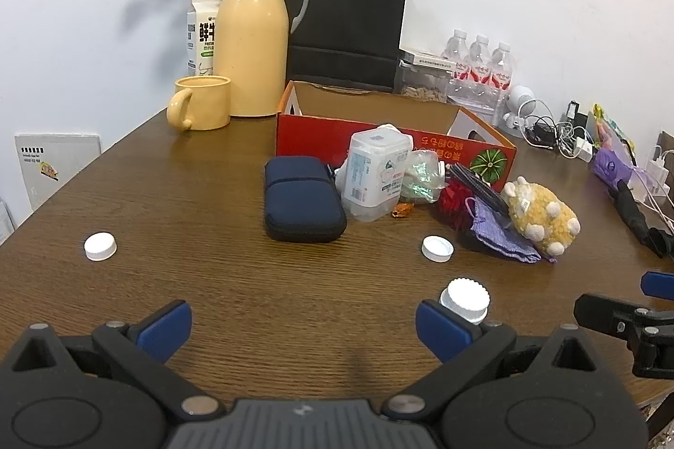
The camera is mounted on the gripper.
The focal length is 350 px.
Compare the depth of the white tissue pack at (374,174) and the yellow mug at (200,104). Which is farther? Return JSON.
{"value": "yellow mug"}
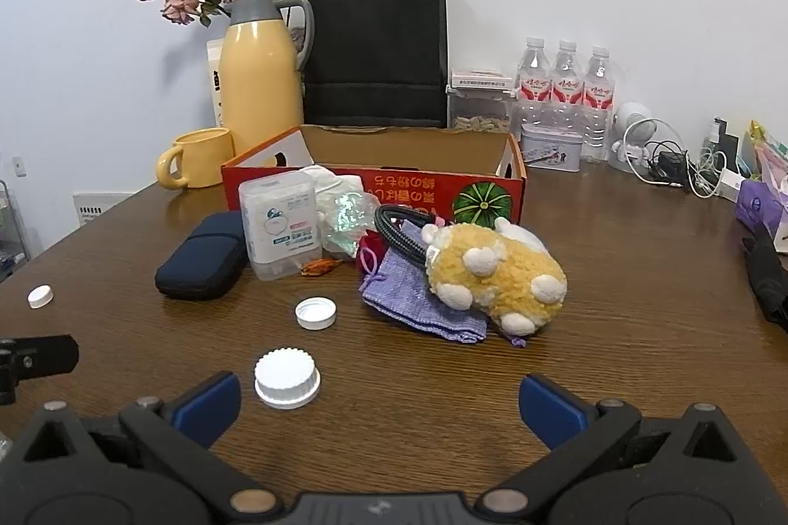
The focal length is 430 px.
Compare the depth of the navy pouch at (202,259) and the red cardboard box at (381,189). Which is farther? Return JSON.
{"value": "red cardboard box"}
